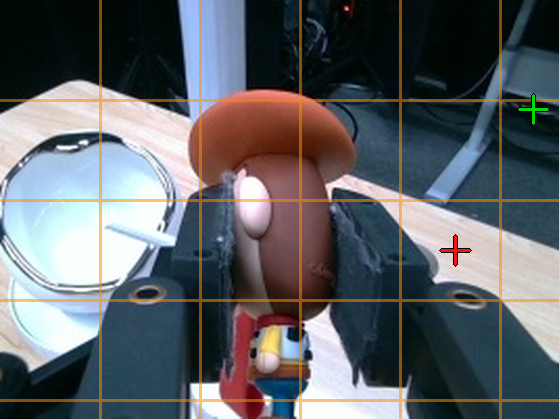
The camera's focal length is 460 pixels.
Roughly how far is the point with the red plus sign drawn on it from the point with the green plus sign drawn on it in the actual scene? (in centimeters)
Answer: 174.8 centimetres
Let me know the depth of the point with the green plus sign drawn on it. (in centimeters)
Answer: Around 188.2 centimetres.
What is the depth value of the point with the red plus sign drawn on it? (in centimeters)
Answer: 41.6 centimetres from the camera.
